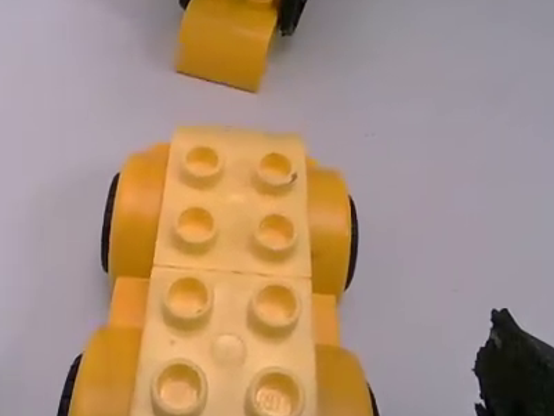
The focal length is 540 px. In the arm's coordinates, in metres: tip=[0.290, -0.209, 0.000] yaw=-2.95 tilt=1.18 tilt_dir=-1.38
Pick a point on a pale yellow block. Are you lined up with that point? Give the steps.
Pale yellow block: at (224, 408)
Spot straight below the gripper: (213, 362)
Offset right in the picture: about 0.002 m
Offset up in the picture: about -0.007 m
Picture right, in the arm's axes = (cos(yaw), sin(yaw)) = (cos(-2.95), sin(-2.95)) = (-0.982, -0.190)
Picture up, in the arm's axes = (-sin(yaw), cos(yaw)) = (0.190, -0.982)
Move = offset right * picture right + offset up * picture up = 0.002 * (-0.982, -0.190) + (-0.007) * (0.190, -0.982) = (-0.003, 0.006) m
New position = tip + move = (0.290, -0.209) + (-0.003, 0.006) = (0.287, -0.203) m
Distance to move = sqrt((-0.003)^2 + 0.006^2) = 0.007 m
Lined up (within 0.02 m)? 0.007 < 0.02, so yes
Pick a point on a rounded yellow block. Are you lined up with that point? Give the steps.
Rounded yellow block: at (108, 368)
Spot straight below the gripper: (213, 362)
Offset right in the picture: about -0.020 m
Offset up in the picture: about 0.001 m
Picture right, in the arm's axes = (cos(yaw), sin(yaw)) = (cos(-2.95), sin(-2.95)) = (-0.982, -0.190)
Picture up, in the arm's axes = (-sin(yaw), cos(yaw)) = (0.190, -0.982)
Move = offset right * picture right + offset up * picture up = -0.020 * (-0.982, -0.190) + 0.001 * (0.190, -0.982) = (0.020, 0.003) m
New position = tip + move = (0.290, -0.209) + (0.020, 0.003) = (0.310, -0.206) m
Distance to move = sqrt(0.020^2 + 0.003^2) = 0.02022 m
Lined up (within 0.02 m)? 0.02022 >= 0.02, so no
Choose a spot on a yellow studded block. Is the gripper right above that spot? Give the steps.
Yellow studded block: at (228, 28)
Spot straight below the gripper: (213, 362)
Offset right in the picture: about 0.005 m
Offset up in the picture: about 0.121 m
Picture right, in the arm's axes = (cos(yaw), sin(yaw)) = (cos(-2.95), sin(-2.95)) = (-0.982, -0.190)
Picture up, in the arm's axes = (-sin(yaw), cos(yaw)) = (0.190, -0.982)
Move = offset right * picture right + offset up * picture up = 0.005 * (-0.982, -0.190) + 0.121 * (0.190, -0.982) = (0.018, -0.120) m
New position = tip + move = (0.290, -0.209) + (0.018, -0.120) = (0.308, -0.329) m
Distance to move = sqrt(0.018^2 + (-0.120)^2) = 0.121 m
Lined up (within 0.02 m)? 0.121 >= 0.02, so no
